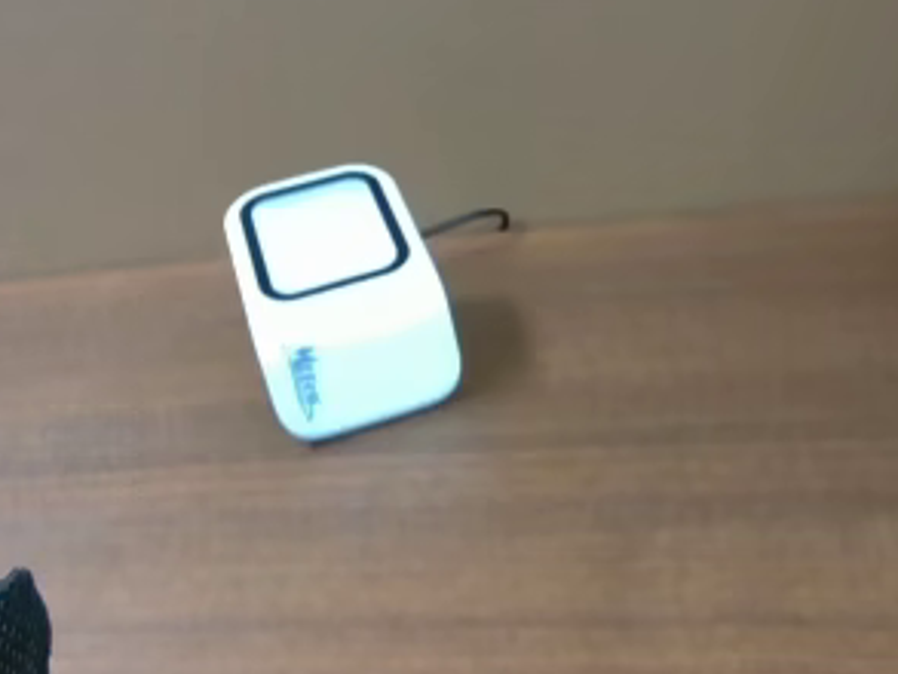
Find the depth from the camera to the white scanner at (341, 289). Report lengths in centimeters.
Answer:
Approx. 45.7 centimeters
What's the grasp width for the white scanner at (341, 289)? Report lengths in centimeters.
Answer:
Approx. 9.0 centimeters
